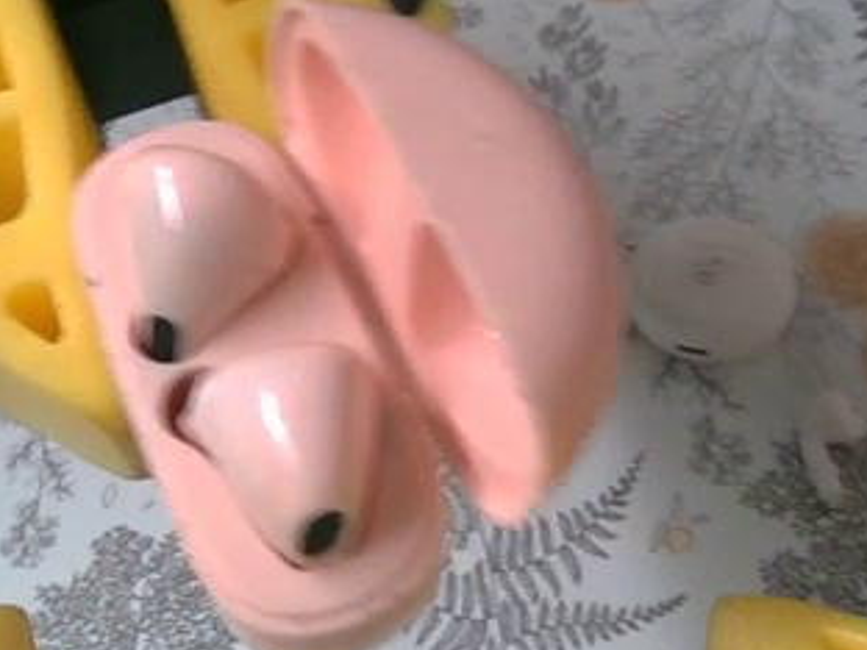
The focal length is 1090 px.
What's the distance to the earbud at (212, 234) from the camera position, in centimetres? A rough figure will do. 9 centimetres
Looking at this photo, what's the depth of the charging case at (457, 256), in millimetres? 75 millimetres
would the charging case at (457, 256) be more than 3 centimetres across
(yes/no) yes
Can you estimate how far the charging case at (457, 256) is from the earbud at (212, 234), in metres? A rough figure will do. 0.02 metres
